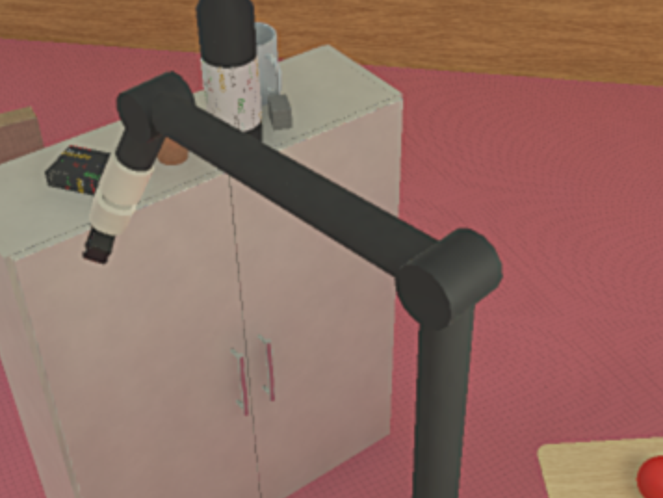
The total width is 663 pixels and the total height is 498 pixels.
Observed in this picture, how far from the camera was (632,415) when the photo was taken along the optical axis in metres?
2.439

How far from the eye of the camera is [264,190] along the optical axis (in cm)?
86.5

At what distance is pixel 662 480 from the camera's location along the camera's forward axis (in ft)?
4.128

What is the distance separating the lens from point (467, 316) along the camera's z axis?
0.732 metres

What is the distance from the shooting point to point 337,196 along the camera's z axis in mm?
805

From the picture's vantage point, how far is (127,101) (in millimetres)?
1008

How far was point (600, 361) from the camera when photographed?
2.579 meters

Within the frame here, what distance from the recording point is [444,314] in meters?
0.704
